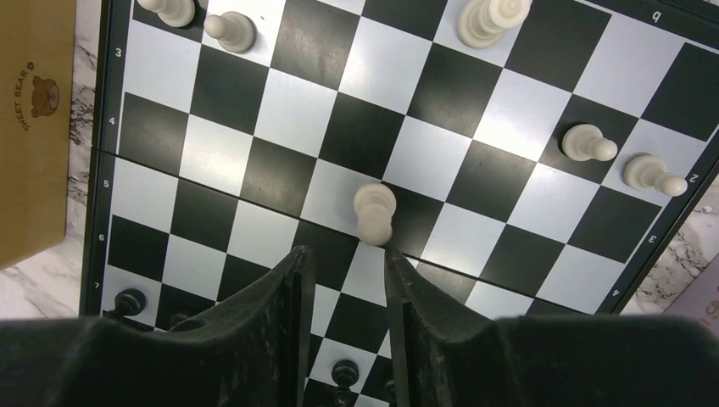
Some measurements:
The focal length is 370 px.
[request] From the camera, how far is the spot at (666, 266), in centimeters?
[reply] ~19.5 centimeters
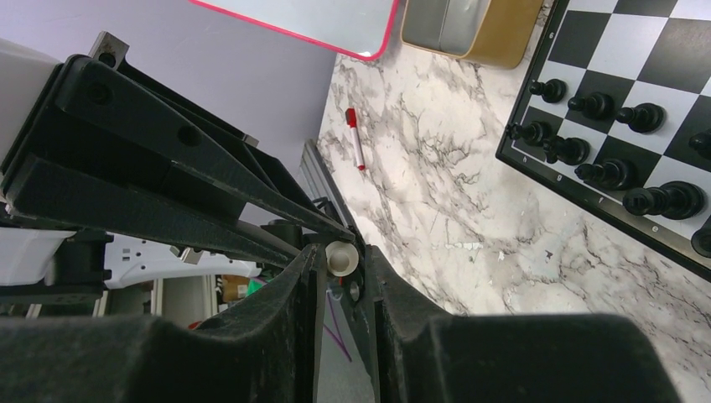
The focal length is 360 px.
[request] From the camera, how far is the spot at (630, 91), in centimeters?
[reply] ~20.3 centimeters
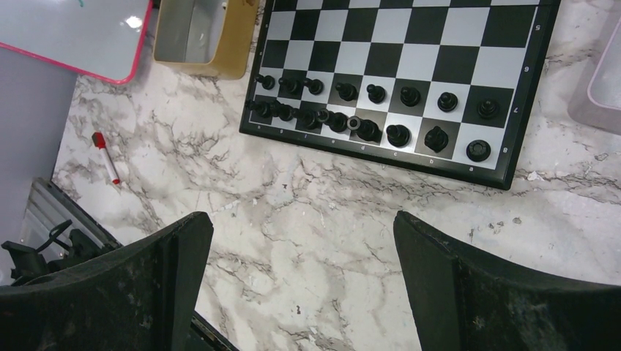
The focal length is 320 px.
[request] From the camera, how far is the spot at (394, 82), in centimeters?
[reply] ~29.0 centimeters
